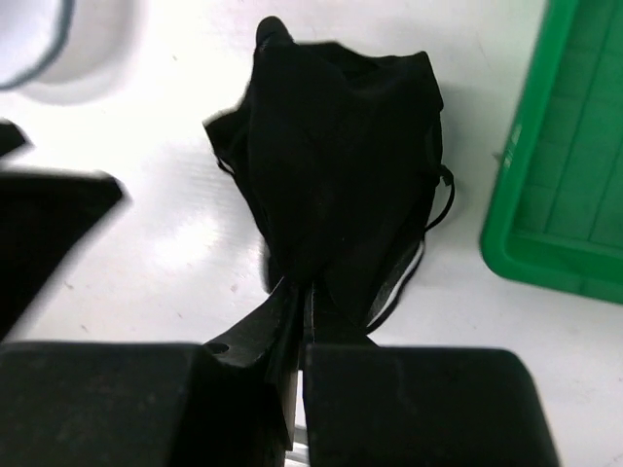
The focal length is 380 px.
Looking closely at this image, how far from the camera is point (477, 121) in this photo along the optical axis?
24.4 cm

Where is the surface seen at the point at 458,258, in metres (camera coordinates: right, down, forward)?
(0.095, 0.018, 0.261)

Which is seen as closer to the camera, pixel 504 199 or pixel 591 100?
pixel 504 199

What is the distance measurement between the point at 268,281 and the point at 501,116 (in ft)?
0.648

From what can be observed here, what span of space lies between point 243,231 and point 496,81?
0.660 ft

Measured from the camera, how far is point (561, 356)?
25.7 cm

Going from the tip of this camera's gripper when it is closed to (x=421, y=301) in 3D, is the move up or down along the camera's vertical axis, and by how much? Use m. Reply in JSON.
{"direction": "down", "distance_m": 0.031}

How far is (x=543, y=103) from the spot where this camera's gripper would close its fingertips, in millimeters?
143

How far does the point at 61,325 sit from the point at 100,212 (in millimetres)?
279

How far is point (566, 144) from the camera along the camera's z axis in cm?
23.3

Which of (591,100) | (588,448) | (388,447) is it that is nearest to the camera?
(388,447)

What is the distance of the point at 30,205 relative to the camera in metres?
0.121

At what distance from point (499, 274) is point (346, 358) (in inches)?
7.34

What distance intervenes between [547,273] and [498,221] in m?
0.036

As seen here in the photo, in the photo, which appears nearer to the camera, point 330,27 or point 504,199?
point 504,199

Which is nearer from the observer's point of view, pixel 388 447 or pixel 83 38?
pixel 388 447

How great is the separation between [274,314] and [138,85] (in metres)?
0.271

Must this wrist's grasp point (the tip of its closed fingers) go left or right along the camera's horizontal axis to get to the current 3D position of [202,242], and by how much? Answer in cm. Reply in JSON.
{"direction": "left", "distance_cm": 8.7}

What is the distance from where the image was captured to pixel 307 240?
0.432 ft

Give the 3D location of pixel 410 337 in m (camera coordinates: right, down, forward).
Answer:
(0.066, 0.077, 0.278)

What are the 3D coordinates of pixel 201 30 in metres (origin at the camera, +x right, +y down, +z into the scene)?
(-0.086, -0.146, 0.275)

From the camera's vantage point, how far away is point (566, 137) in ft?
0.763

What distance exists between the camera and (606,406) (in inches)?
10.06

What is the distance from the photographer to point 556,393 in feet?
0.859

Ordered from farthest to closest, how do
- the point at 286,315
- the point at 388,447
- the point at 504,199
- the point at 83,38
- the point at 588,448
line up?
the point at 83,38, the point at 588,448, the point at 504,199, the point at 286,315, the point at 388,447

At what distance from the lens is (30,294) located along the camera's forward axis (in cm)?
12.5

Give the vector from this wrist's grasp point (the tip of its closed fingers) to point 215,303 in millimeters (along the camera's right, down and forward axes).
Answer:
(-79, 40, 162)
